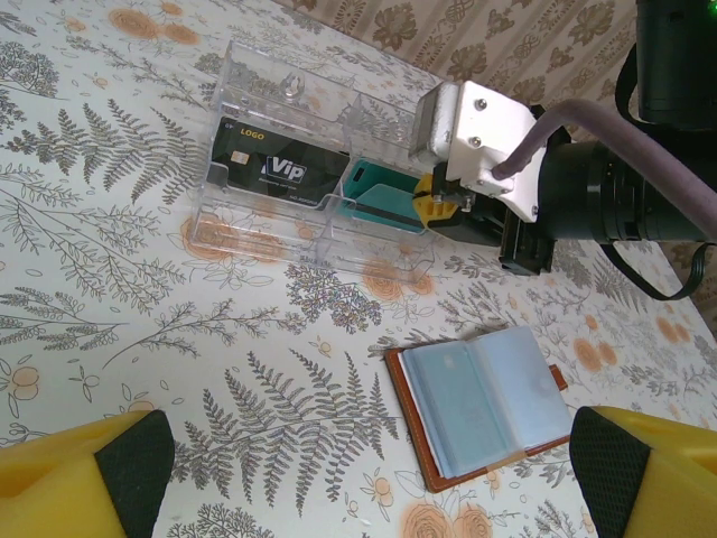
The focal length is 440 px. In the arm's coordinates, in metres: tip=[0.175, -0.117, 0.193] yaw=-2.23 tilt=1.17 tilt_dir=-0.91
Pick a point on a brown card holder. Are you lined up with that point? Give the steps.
Brown card holder: pixel (437, 482)
Spot straight below the gripper: (191, 526)
Offset right in the image ≈ 0.155 m
Offset up in the image ≈ 0.032 m
Image right, in the arm's axes = (cos(yaw), sin(yaw)) = (cos(-2.23), sin(-2.23)) = (-0.612, -0.790)
Image up, in the arm's axes = (-sin(yaw), cos(yaw)) = (0.790, -0.612)
Move = offset right · image right + offset up · image up = 0.155 · (-0.612, -0.790) + 0.032 · (0.790, -0.612) = (-0.070, -0.142) m
Target = tip + move = (0.175, -0.117) + (-0.070, -0.142) = (0.105, -0.259) m
Length of the move = √((-0.070)² + (-0.142)²) = 0.158 m
Lined up (within 0.02 m)? 0.158 ≥ 0.02, so no
